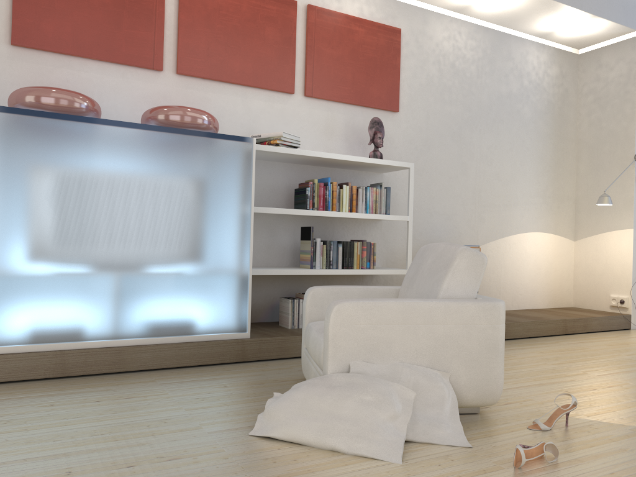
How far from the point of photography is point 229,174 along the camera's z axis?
3.75 m

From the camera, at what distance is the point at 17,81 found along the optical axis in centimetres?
372

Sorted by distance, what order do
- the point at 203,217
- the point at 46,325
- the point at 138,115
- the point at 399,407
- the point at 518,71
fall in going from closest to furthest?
1. the point at 399,407
2. the point at 46,325
3. the point at 203,217
4. the point at 138,115
5. the point at 518,71

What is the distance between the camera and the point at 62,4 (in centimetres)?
382

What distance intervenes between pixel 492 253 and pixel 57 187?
4353 millimetres

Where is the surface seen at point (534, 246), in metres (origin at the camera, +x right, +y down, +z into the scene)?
(2.45, 0.09, 6.22)

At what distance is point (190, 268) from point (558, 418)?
2315mm

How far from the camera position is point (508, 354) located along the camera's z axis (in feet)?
14.3

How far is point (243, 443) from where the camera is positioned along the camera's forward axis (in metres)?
2.27

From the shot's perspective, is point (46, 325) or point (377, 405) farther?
point (46, 325)

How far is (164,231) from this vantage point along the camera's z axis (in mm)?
3537

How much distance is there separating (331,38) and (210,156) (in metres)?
1.90

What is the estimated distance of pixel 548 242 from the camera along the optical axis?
6.34 m

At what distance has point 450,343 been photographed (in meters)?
2.62

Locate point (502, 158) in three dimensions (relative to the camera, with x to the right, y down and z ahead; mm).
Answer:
(2002, -865, 5969)

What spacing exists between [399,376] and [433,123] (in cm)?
356

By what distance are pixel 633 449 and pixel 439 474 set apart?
0.94 metres

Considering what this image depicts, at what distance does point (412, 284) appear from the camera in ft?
10.3

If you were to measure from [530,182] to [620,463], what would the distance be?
4455mm

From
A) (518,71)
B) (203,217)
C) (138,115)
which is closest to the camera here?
(203,217)

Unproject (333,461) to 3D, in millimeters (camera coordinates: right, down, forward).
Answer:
(59, 857, 2120)

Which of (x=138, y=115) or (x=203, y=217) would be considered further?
(x=138, y=115)

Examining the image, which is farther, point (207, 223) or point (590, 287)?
point (590, 287)
